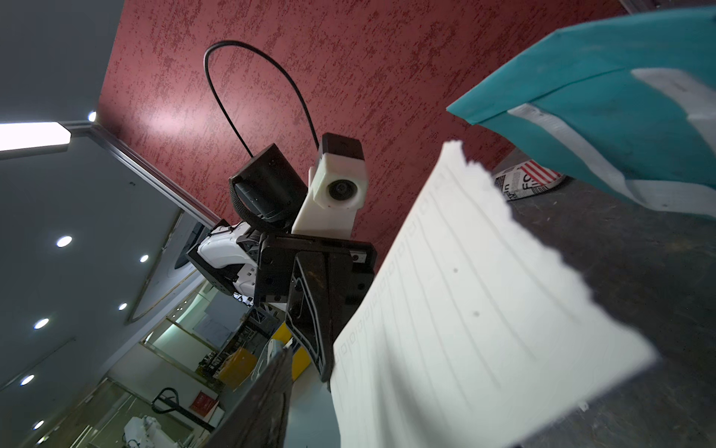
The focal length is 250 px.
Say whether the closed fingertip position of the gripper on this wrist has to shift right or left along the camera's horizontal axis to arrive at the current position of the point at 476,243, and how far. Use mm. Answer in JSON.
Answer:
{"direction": "right", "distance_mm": 27}

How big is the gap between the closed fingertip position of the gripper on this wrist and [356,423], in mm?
43

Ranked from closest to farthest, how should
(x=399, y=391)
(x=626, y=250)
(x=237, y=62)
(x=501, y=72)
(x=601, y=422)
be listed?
(x=399, y=391), (x=501, y=72), (x=601, y=422), (x=626, y=250), (x=237, y=62)

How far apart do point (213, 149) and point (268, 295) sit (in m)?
0.657

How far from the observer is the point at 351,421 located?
0.120 m

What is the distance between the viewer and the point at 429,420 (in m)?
0.079

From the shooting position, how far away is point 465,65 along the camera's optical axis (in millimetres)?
574

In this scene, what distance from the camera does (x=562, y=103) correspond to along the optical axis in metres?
0.181

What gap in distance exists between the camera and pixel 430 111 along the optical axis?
61.7 centimetres

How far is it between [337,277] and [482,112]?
200 millimetres

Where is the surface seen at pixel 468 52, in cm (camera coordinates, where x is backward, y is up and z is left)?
(-56.5, 35.0, -26.0)

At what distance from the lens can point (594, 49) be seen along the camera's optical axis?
0.125 m

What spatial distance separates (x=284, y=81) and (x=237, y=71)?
4.89 inches

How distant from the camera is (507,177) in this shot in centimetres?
46.2

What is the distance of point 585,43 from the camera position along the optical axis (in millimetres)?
124

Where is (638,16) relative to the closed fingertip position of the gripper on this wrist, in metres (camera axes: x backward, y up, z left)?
(0.000, 0.122, -0.108)

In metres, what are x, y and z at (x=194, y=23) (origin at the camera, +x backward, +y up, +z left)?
(-0.613, 0.445, 0.390)

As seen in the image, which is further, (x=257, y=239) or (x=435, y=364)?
(x=257, y=239)

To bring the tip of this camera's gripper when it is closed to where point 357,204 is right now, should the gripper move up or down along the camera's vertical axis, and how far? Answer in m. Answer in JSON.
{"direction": "up", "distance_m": 0.061}

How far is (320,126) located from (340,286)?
55.7 centimetres

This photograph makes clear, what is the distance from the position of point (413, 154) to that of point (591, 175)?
435 mm

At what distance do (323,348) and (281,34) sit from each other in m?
0.675

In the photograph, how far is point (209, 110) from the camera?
68.2 cm

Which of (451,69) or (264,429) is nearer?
(264,429)

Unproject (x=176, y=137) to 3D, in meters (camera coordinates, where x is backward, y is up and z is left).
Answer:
(-0.721, 0.220, 0.508)

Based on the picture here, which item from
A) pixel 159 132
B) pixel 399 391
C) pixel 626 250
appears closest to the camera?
pixel 399 391

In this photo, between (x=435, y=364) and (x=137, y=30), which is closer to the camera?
(x=435, y=364)
